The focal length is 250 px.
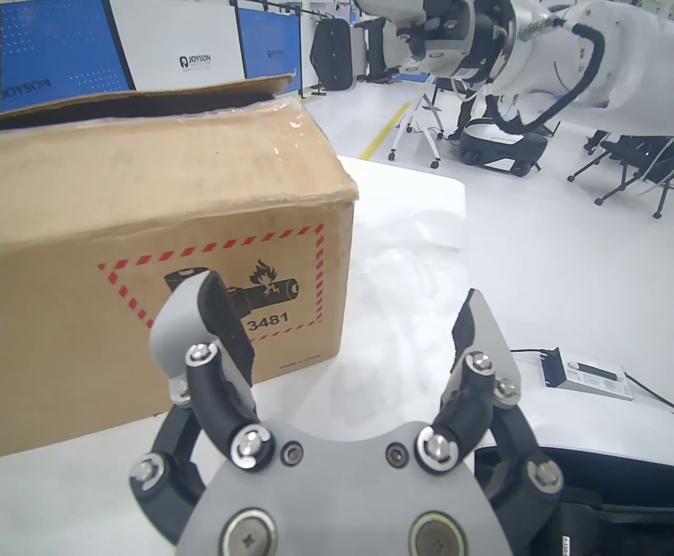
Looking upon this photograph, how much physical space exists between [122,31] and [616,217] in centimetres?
386.3

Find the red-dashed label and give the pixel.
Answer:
(227, 284)

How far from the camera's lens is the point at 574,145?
2871 mm

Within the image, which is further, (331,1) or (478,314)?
(331,1)

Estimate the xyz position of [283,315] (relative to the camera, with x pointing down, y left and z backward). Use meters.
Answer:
(0.024, 0.038, -0.162)

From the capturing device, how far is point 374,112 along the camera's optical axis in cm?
352.1

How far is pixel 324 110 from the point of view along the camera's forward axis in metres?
3.586

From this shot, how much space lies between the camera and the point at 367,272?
322 millimetres

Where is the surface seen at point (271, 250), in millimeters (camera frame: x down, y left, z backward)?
(-14, 35, -126)

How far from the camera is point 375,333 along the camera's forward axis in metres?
0.263

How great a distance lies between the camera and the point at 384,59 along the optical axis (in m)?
0.222

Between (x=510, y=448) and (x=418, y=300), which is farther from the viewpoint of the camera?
(x=418, y=300)

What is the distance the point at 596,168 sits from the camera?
2.393 meters

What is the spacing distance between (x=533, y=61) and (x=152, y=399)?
0.409 metres

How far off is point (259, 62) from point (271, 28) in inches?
17.29

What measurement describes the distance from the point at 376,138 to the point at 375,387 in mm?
3050

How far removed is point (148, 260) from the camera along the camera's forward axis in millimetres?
107

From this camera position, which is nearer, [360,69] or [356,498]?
[356,498]
